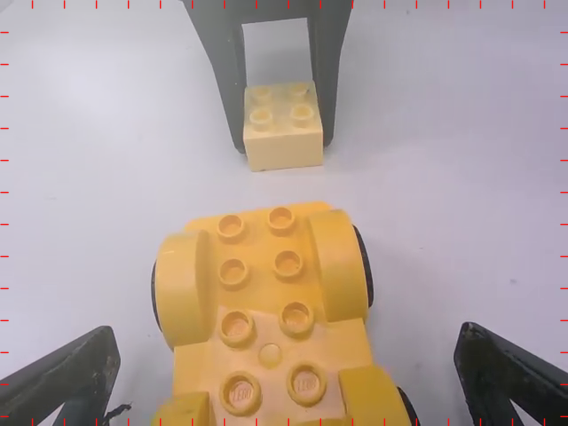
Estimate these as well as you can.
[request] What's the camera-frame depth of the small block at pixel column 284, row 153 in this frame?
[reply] 14.8 centimeters
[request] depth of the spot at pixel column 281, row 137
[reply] 14.1 centimeters
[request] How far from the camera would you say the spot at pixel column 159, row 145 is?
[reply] 17.0 centimeters
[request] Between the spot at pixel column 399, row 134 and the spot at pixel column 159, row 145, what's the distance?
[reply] 11.5 centimeters
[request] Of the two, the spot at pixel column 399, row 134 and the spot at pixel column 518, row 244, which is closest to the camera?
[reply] The spot at pixel column 518, row 244
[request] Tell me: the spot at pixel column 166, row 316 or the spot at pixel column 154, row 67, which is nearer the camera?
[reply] The spot at pixel column 166, row 316
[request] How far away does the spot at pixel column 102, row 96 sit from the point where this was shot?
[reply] 20.0 centimeters
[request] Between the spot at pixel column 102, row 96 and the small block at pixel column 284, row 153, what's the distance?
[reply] 12.5 centimeters
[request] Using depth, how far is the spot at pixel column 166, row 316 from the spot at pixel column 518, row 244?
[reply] 12.0 centimeters
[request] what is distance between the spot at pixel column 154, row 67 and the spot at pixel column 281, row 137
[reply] 12.3 centimeters
